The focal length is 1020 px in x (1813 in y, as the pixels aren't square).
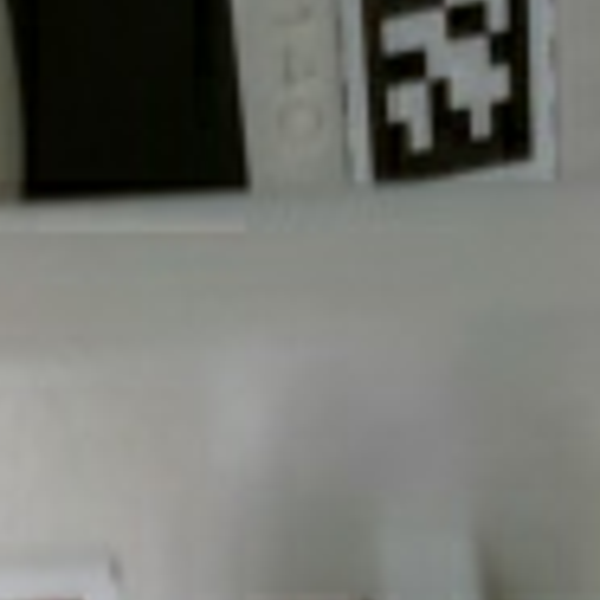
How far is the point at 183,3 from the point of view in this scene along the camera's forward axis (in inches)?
5.19

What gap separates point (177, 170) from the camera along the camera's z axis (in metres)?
0.138

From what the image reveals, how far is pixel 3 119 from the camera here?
10.7cm

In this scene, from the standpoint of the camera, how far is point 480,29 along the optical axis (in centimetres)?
12.0

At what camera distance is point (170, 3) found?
5.20 inches

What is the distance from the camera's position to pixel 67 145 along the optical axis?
0.137 metres

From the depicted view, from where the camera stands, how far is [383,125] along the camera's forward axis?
0.403 ft

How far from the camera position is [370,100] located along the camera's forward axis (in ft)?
0.401
